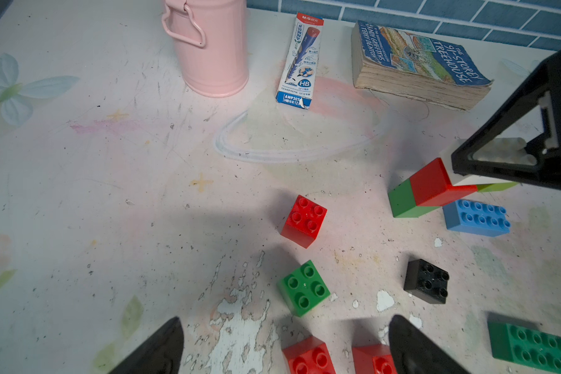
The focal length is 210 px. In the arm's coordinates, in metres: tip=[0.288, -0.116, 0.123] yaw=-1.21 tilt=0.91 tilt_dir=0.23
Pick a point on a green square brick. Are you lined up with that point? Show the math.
Green square brick: pixel (303, 287)
Where the gripper would land if lowered vertically: (265, 310)
Gap right in the image ≈ 0.028 m
Gap up in the image ≈ 0.017 m
Image right, in the arm's axes = (cos(yaw), sin(yaw)) = (cos(-1.21), sin(-1.21)) = (0.353, -0.936)
Image up, in the arm's axes = (-sin(yaw), cos(yaw)) = (0.936, 0.353)
Move = gap right · image right + gap up · image up = 0.028 · (0.353, -0.936) + 0.017 · (0.936, 0.353) = (0.026, -0.020) m
New position = tip + move = (0.288, -0.116) + (0.026, -0.020) = (0.314, -0.136) m
Length of the move = √(0.026² + (-0.020)²) = 0.033 m
Lined up (within 0.02 m)? 0.033 ≥ 0.02, so no
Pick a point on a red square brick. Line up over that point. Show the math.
Red square brick: pixel (303, 219)
Where the gripper would land if lowered vertically: (265, 310)
Gap right in the image ≈ 0.031 m
Gap up in the image ≈ 0.073 m
Image right, in the arm's axes = (cos(yaw), sin(yaw)) = (cos(-1.21), sin(-1.21)) = (0.353, -0.936)
Image up, in the arm's axes = (-sin(yaw), cos(yaw)) = (0.936, 0.353)
Move = gap right · image right + gap up · image up = 0.031 · (0.353, -0.936) + 0.073 · (0.936, 0.353) = (0.079, -0.003) m
New position = tip + move = (0.288, -0.116) + (0.079, -0.003) = (0.367, -0.119) m
Length of the move = √(0.079² + (-0.003)²) = 0.079 m
Lined up already (within 0.02 m)? 0.079 ≥ 0.02, so no
